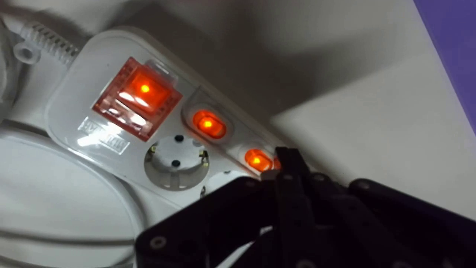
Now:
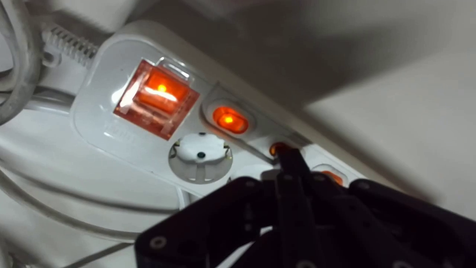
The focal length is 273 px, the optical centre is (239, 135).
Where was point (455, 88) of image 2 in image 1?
[366, 118]
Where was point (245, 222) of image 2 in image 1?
on the gripper
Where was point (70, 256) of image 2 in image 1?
out of view
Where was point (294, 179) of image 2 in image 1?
on the gripper
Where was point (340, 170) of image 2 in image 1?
hidden
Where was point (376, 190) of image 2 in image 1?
on the gripper
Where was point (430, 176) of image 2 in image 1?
hidden
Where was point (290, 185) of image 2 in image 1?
on the gripper
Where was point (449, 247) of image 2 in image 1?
on the gripper
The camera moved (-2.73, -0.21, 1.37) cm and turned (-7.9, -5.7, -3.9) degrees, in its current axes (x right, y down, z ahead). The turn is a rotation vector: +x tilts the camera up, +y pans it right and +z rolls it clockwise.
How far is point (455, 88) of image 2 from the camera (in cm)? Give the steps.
In image 1: (366, 118)
Lens distortion: small
Without the rotation = (366, 118) rotated by (7.9, 5.7, 3.9) degrees = (406, 88)
Parallax in x = 406 - 455 = -49 px
Pixels from centre = 406 - 239 = 167 px
Depth = (focal length * move right - pixels from centre * move ahead) / parallax = (273 * (-2.73) - 167 * 1.37) / (-49) = (-745.29 - 228.79) / (-49) = -974.08 / (-49) = 19.9 cm
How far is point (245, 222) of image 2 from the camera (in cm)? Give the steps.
In image 1: it moves with the camera, so can't triangulate
Depth by eye ≈ 12.4 cm
